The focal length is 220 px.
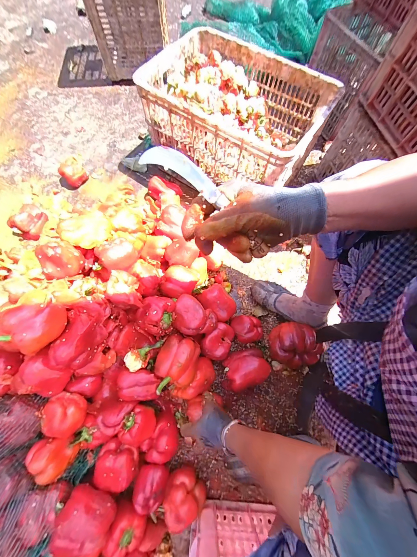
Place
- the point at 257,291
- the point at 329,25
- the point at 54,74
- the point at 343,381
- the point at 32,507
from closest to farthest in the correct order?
the point at 343,381, the point at 32,507, the point at 257,291, the point at 329,25, the point at 54,74

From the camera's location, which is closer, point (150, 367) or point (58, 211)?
point (150, 367)

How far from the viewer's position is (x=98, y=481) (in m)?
0.458

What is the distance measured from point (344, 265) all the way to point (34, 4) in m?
2.304

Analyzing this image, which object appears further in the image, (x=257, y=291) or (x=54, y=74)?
(x=54, y=74)

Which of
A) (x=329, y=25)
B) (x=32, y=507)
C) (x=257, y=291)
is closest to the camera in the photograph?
(x=32, y=507)

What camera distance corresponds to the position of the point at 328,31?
79.1 centimetres

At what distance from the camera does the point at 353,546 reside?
16.5 centimetres

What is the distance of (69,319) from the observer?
0.432 meters

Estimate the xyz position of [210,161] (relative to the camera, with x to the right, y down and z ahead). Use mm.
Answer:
(6, -377, 699)

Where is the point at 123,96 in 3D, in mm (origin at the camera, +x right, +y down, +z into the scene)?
(-407, -872, 1037)

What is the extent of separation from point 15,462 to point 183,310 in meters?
0.451

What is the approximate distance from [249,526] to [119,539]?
0.274 metres

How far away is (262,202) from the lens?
22.4cm

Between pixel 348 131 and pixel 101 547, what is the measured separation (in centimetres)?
122.1

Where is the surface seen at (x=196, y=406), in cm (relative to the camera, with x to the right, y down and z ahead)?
(-2.8, 30.7, 52.1)

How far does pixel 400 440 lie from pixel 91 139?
1273 mm

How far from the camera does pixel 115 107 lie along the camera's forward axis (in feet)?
3.318

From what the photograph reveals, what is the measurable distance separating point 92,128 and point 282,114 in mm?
814

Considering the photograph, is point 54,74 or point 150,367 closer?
point 150,367

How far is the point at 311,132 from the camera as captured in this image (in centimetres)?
55.5

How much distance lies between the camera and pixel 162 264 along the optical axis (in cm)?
64.9

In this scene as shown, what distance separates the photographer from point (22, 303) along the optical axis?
38.9cm
